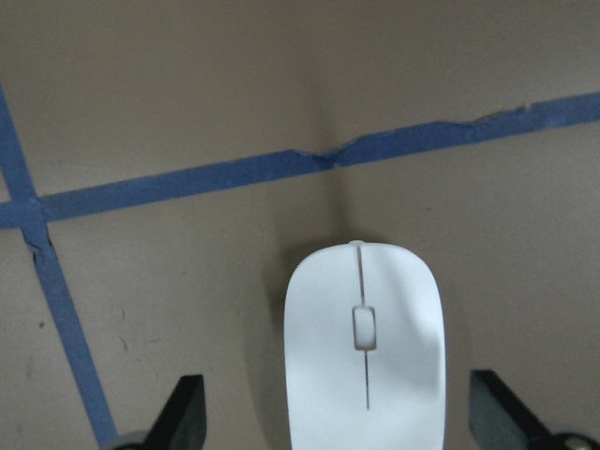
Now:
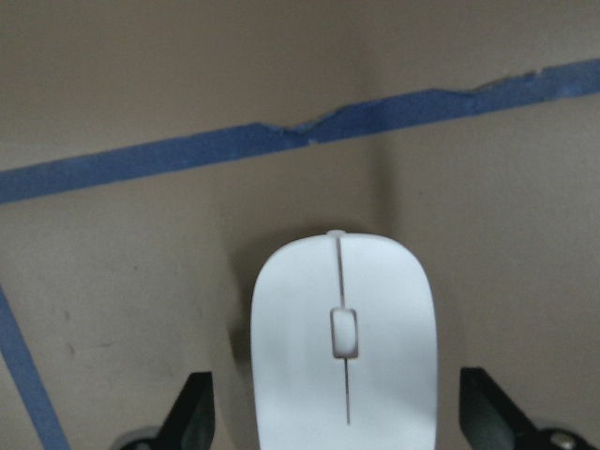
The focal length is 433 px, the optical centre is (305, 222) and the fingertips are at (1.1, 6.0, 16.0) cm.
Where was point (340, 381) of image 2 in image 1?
[360, 370]
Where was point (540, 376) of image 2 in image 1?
[539, 373]
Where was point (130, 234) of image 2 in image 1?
[181, 244]
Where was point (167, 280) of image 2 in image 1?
[210, 284]
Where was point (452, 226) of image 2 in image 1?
[457, 237]
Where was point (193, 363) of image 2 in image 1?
[230, 357]
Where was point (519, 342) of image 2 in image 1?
[519, 341]
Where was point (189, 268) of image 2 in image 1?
[230, 273]
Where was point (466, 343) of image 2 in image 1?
[471, 341]
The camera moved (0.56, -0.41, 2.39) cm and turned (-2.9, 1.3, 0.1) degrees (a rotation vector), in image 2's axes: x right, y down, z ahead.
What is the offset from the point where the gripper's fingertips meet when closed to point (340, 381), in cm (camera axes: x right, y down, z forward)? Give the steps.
In image 1: (360, 370)
Lens distortion: small
Corrected for the turn = (360, 370) rotated by (2.9, -1.3, -0.1) degrees = (349, 345)
Parallax in y = 345 − 381 = -36 px
Pixels from centre = 345 − 222 = 123 px
Depth = (focal length × move down − pixels from centre × move ahead) ÷ parallax = (433 × (-0.41) − 123 × 2.39) ÷ (-36) = (-177.53 − 293.97) ÷ (-36) = -471.5 ÷ (-36) = 13.1 cm
Right of the camera = (x − centre x) × depth ÷ focal length = (340 − 305) × 13.1 ÷ 433 = 1.1 cm
Down from the camera = (y − centre y) × depth ÷ focal length = (381 − 222) × 13.1 ÷ 433 = 4.8 cm
Offset = (right, down, depth) − fingertips = (1.1, 4.8, 13.1) − (1.1, 6.0, 16.0) = (0.0, -1.2, -2.9) cm
Is that point where the fingertips would close? maybe
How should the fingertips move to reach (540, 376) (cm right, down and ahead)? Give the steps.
In image 1: (539, 373)
Lens distortion: small
Corrected for the turn = (539, 373) rotated by (2.9, -1.3, -0.1) degrees = (523, 347)
Parallax in y = 347 − 376 = -29 px
Pixels from centre = 347 − 222 = 125 px
Depth = (focal length × move down − pixels from centre × move ahead) ÷ parallax = (433 × (-0.41) − 125 × 2.39) ÷ (-29) = (-177.53 − 298.75) ÷ (-29) = -476.28 ÷ (-29) = 16.4 cm
Right of the camera = (x − centre x) × depth ÷ focal length = (540 − 305) × 16.4 ÷ 433 = 8.9 cm
Down from the camera = (y − centre y) × depth ÷ focal length = (376 − 222) × 16.4 ÷ 433 = 5.8 cm
Offset = (right, down, depth) − fingertips = (8.9, 5.8, 16.4) − (1.1, 6.0, 16.0) = (7.8, -0.2, 0.4) cm
Is that point where the fingertips would close? no
